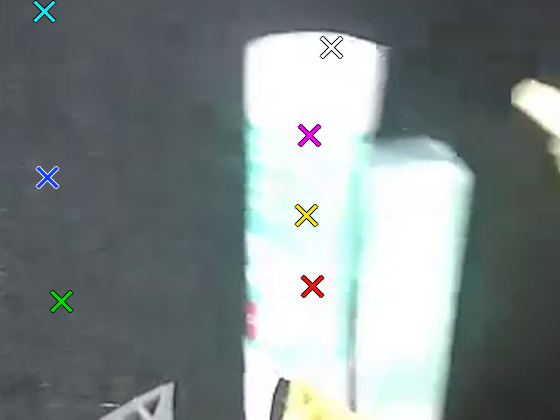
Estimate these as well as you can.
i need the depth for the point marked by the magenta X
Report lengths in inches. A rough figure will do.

5 inches

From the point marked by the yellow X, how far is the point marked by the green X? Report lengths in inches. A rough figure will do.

2 inches

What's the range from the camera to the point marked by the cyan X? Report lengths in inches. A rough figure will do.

5 inches

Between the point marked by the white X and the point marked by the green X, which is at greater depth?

The point marked by the green X

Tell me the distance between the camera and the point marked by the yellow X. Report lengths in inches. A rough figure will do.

6 inches

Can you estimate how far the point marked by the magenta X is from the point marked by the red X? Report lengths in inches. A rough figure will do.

1 inch

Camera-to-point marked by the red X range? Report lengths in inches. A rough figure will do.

6 inches

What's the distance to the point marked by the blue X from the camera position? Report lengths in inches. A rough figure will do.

6 inches

